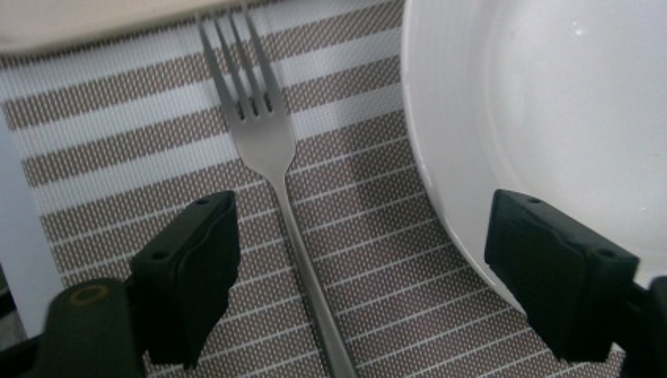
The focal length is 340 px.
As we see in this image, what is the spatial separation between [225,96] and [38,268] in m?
0.100

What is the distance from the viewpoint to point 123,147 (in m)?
0.135

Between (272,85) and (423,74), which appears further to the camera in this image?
(272,85)

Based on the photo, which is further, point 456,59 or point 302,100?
point 302,100

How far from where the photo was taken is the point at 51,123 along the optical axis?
13.2cm

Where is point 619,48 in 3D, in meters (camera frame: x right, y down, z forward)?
(0.127, -0.063, 0.151)

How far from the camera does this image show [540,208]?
0.080 metres

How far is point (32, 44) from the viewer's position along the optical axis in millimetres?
126

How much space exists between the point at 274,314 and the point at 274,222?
39mm

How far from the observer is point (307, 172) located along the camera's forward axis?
0.144 m

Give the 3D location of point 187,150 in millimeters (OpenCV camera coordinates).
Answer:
(-59, -15, 138)

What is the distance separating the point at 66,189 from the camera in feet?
0.437

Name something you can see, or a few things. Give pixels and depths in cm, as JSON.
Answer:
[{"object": "striped placemat", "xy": [96, 158], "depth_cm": 13.4}, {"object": "metal fork", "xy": [269, 142], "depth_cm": 14.0}]

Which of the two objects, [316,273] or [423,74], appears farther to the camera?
[316,273]

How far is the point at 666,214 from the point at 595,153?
0.144 feet

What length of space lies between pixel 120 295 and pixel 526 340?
0.551 feet

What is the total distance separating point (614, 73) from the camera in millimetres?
152

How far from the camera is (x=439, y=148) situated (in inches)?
4.64
